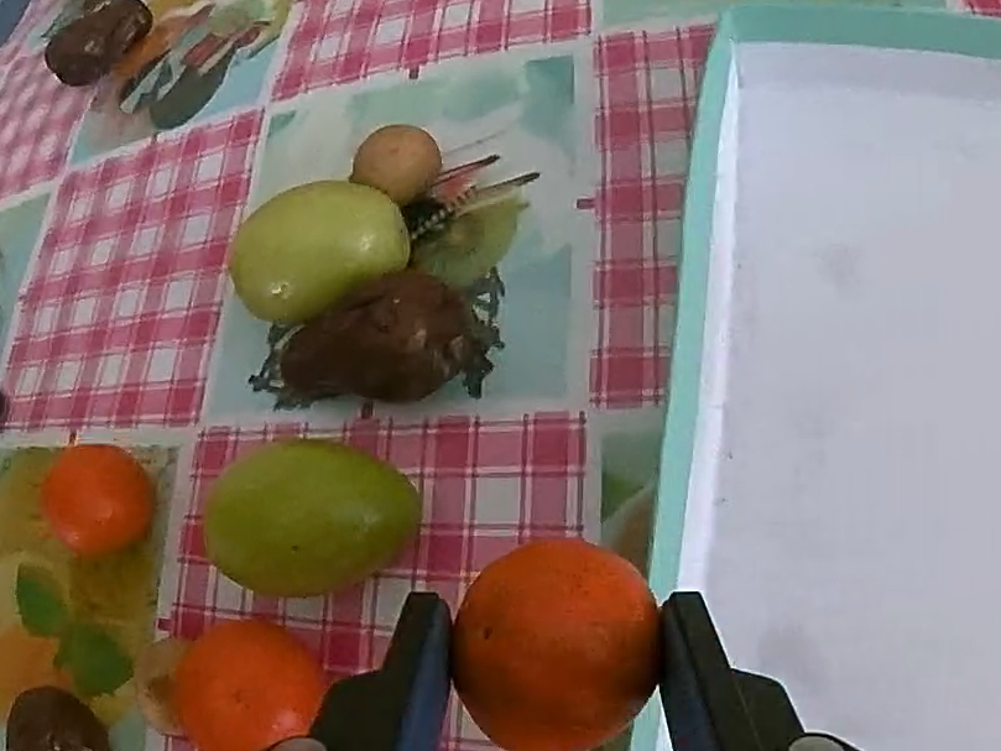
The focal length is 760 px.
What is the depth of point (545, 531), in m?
0.182
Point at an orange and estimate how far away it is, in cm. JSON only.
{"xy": [559, 621], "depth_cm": 10.0}
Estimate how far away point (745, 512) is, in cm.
16.7
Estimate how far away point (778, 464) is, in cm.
16.8
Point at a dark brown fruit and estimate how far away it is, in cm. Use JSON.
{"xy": [57, 745], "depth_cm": 17.0}
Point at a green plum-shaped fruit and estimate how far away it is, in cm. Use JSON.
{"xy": [305, 248], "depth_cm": 19.0}
